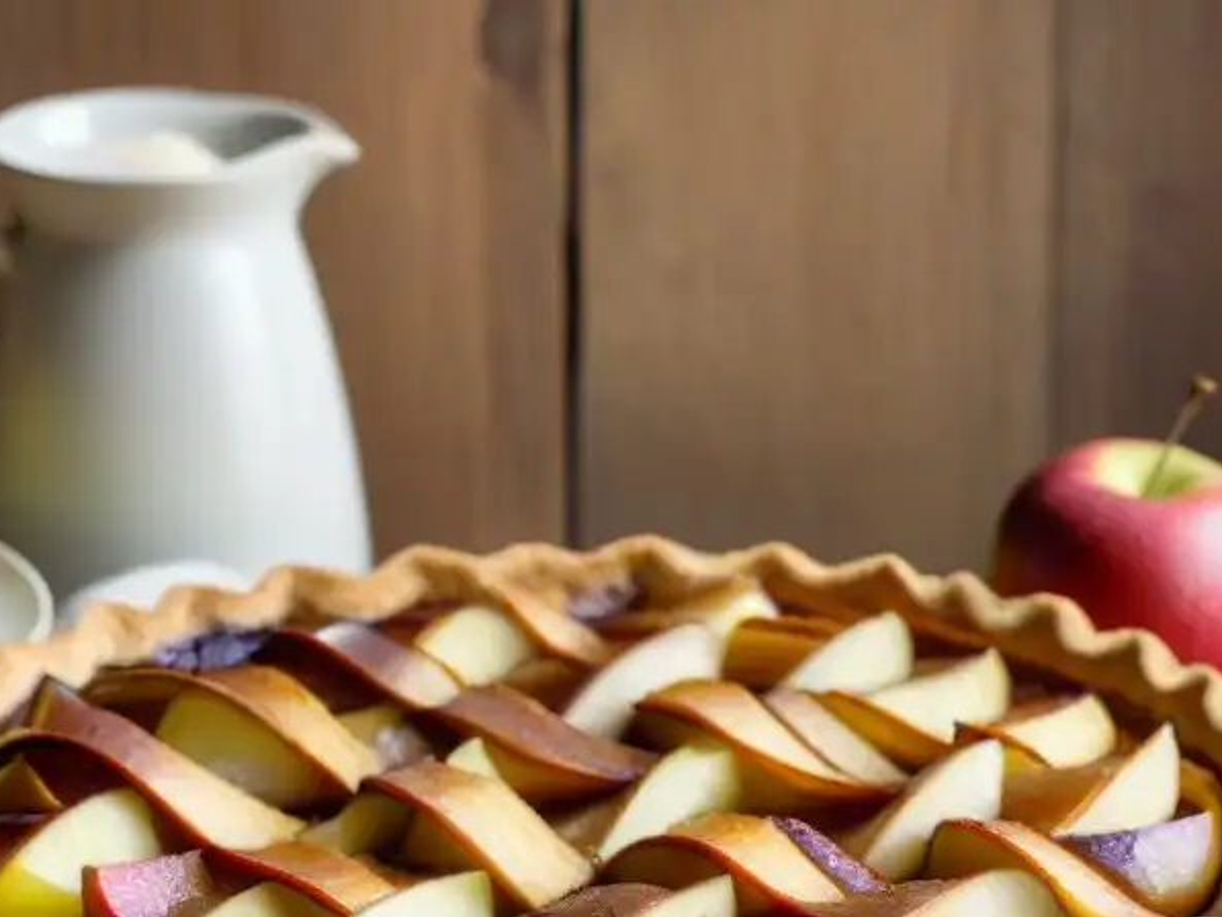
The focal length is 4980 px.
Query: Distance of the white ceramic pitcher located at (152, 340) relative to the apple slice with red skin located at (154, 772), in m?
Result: 0.227 meters.
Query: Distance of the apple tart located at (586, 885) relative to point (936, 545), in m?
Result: 0.473 meters.
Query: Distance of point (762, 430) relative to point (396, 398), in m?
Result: 0.101 meters.
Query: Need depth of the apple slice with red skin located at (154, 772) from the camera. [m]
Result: 0.956 meters.
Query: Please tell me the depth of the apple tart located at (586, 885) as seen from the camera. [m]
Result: 0.938 meters.
